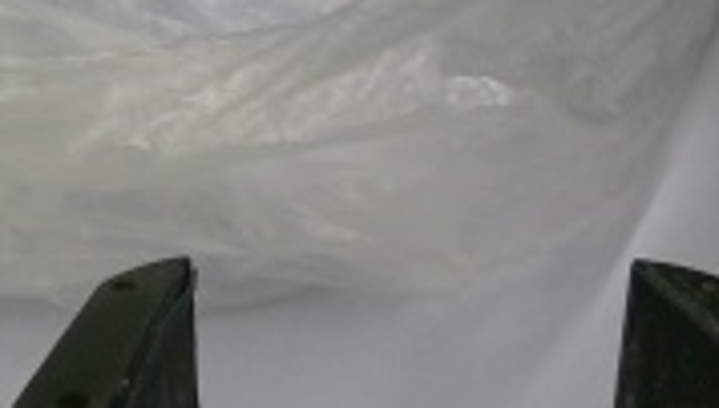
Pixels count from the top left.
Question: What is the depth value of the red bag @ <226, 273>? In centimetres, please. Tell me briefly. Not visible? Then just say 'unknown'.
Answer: unknown

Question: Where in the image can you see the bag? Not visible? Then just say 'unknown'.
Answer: <276, 94>

